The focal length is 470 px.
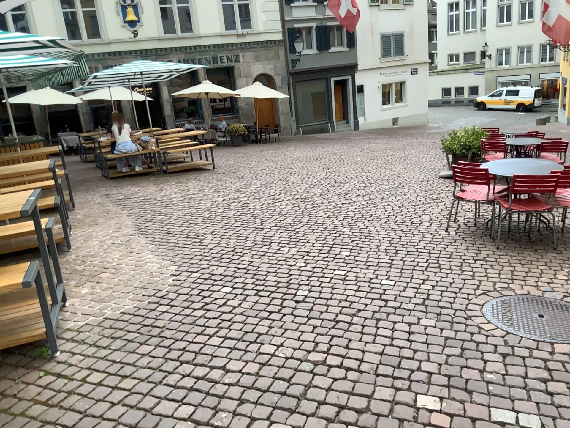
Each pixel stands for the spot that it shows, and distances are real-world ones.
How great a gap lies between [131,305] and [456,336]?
2.32m

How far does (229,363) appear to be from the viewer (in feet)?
8.95

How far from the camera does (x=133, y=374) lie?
8.72 feet

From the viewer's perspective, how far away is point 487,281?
385 cm

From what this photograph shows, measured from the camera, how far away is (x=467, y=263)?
4.26m

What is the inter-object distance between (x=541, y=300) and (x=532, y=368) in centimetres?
103

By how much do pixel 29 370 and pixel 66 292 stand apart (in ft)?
3.64

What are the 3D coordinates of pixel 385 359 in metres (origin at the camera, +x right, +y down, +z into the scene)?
(0.61, 0.83, 2.73)

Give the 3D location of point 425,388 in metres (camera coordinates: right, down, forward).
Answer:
(0.75, 0.90, 2.45)

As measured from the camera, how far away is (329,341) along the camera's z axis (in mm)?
2945

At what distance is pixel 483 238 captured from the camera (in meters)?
4.93

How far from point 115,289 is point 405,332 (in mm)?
2338

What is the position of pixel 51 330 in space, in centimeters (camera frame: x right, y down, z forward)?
(-146, 74, 302)

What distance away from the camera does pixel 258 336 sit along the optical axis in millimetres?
3033

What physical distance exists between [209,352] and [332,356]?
0.74m

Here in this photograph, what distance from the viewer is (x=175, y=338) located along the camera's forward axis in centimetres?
305

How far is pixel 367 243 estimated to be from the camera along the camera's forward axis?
4910 mm
